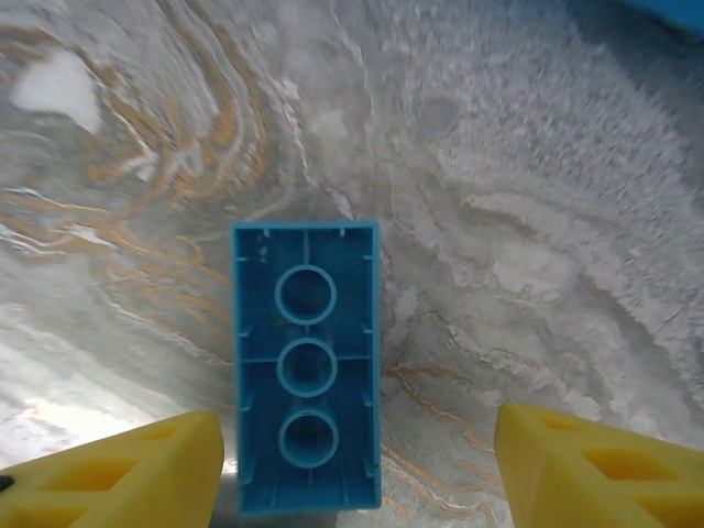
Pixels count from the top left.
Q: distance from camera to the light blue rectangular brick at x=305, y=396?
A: That's 9.3 cm.
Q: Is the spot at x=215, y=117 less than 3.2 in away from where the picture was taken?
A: no
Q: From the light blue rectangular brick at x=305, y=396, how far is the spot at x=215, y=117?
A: I get 7.4 cm.
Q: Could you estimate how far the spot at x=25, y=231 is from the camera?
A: About 10.8 cm from the camera.
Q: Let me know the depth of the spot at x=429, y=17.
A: 11.5 cm from the camera.
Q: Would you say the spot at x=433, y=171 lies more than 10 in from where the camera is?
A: no
